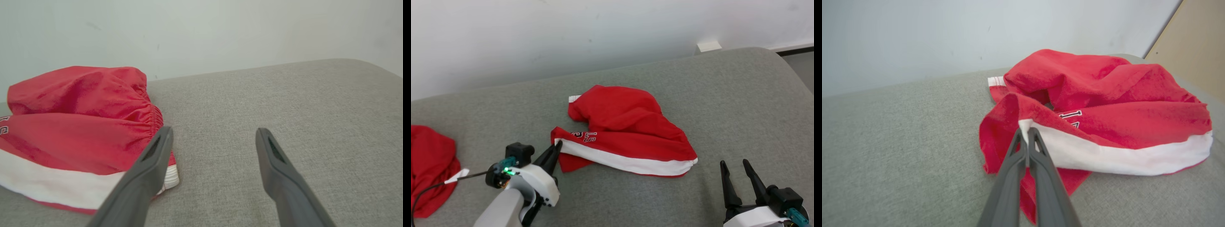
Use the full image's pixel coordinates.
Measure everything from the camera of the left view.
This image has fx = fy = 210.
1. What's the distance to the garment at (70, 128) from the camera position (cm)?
20.1 cm
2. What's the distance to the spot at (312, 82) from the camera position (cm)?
33.3 cm
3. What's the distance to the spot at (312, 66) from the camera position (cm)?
40.5 cm
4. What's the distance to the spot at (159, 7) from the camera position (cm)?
60.4 cm
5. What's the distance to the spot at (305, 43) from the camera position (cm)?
66.2 cm
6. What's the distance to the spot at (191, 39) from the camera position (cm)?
64.7 cm
